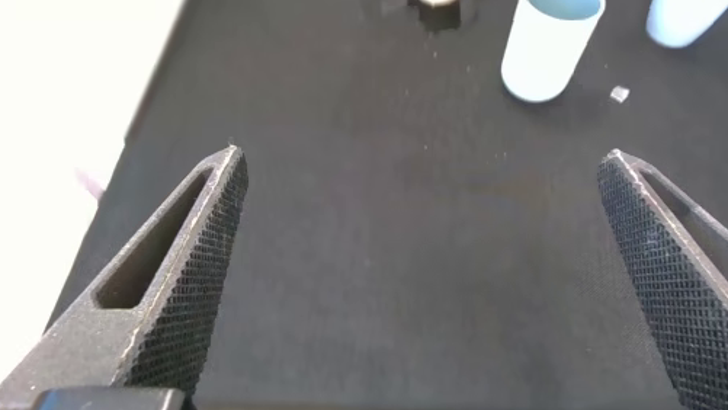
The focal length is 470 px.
In this picture, how far from the camera is the surface at (358,304), in millimetres? Answer in a sentence.
=> Its depth is about 355 mm.
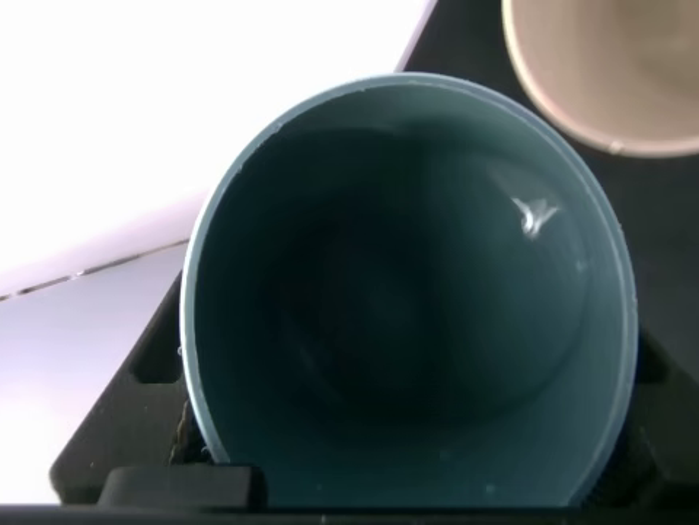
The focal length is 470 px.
In this picture, how far from the camera is the surface at (54,26), in millimetres? Answer in a sentence.
=> Its depth is about 212 mm.
